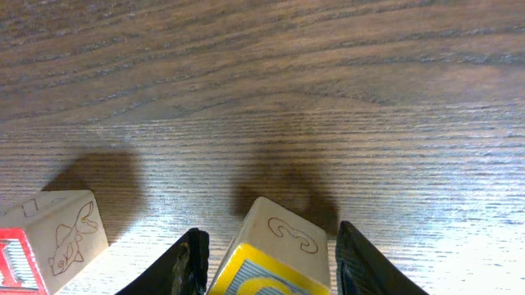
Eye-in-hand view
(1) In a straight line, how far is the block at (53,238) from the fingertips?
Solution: 8 cm
